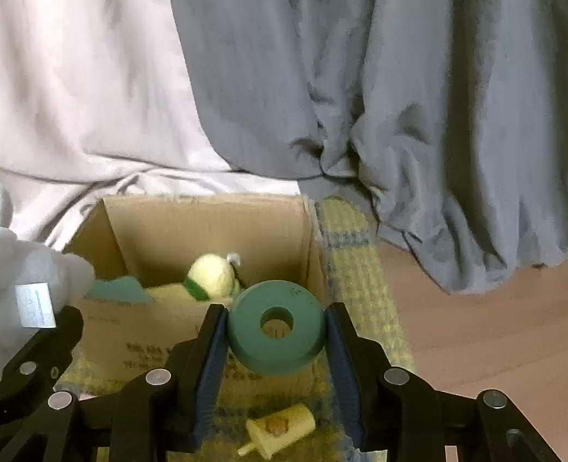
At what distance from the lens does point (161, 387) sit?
2.82 inches

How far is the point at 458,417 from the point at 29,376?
129mm

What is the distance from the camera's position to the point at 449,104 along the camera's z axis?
1.503ft

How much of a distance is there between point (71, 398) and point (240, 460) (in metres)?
0.265

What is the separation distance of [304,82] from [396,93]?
12.3 centimetres

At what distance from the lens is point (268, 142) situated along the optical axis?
1.612ft

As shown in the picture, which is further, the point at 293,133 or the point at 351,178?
the point at 351,178

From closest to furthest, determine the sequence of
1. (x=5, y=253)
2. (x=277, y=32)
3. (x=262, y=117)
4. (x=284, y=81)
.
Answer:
1. (x=5, y=253)
2. (x=277, y=32)
3. (x=284, y=81)
4. (x=262, y=117)

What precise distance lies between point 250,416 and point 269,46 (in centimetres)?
42.2

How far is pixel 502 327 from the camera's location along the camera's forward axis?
0.387 m

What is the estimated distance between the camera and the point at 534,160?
16.85 inches

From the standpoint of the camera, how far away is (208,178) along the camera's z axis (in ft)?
1.802

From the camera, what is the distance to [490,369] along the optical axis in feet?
1.106

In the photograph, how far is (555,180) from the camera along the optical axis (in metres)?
0.414

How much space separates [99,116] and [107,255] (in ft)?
0.708

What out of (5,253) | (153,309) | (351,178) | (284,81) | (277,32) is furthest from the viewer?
(351,178)

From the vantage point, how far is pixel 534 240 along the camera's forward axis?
441mm

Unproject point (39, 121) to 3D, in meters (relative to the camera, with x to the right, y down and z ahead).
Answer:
(-0.355, -0.158, 0.377)

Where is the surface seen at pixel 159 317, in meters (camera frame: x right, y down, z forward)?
(-0.091, 0.064, 0.231)

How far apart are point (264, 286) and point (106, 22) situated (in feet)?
1.379

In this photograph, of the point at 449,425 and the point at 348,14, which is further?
the point at 348,14

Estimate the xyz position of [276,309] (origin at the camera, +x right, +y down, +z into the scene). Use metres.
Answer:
(-0.003, 0.027, 0.116)

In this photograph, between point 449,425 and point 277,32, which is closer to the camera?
point 449,425
